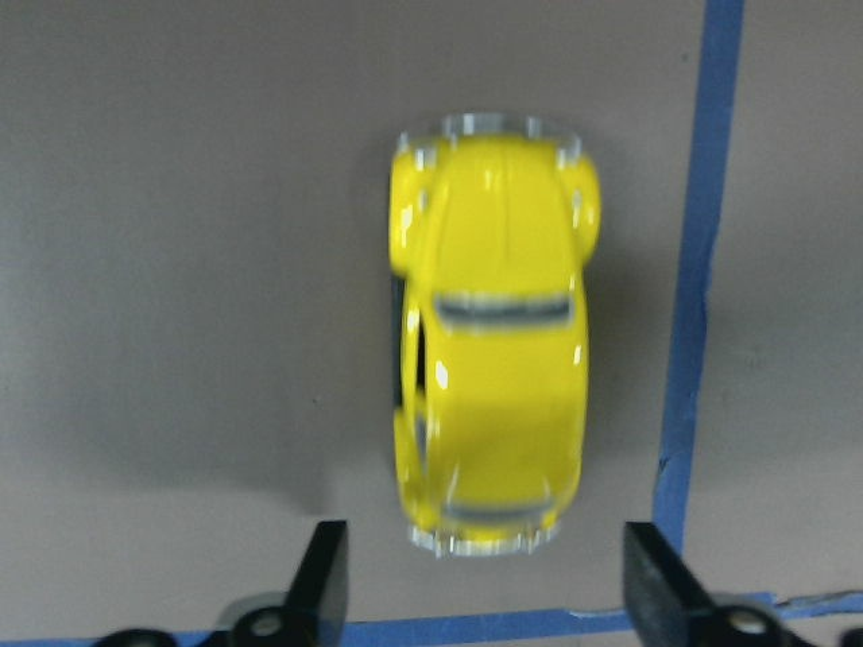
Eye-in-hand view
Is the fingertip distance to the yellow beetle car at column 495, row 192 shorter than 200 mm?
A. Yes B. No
A
